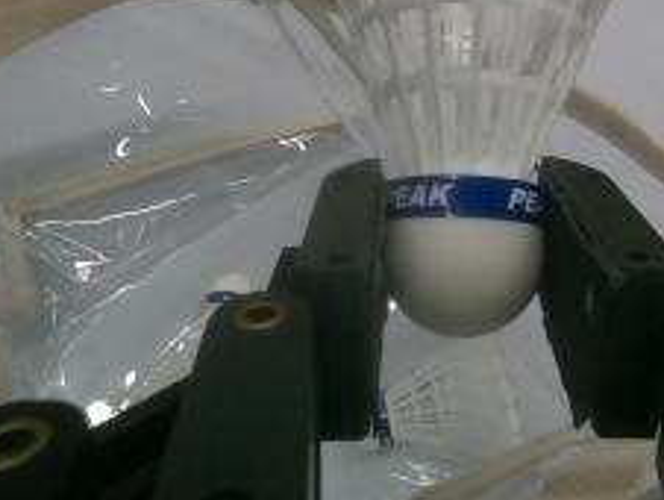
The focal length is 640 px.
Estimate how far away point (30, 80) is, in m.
0.35
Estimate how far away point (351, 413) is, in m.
0.08
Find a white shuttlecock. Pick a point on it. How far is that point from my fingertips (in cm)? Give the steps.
Where the fingertips would meet: pixel (454, 215), depth ≈ 11.4 cm
White shuttlecock: pixel (448, 407), depth ≈ 28.7 cm
Ahead = object depth − fingertip depth = 28.7 − 11.4 = 17.3 cm
Right of the fingertips ≈ 1.2 cm
Down from the fingertips ≈ 9.8 cm
Total distance = √(ahead² + right² + down²) = √(17.3² + 1.2² + 9.8²) = 19.9 cm
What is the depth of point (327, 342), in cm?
7.7
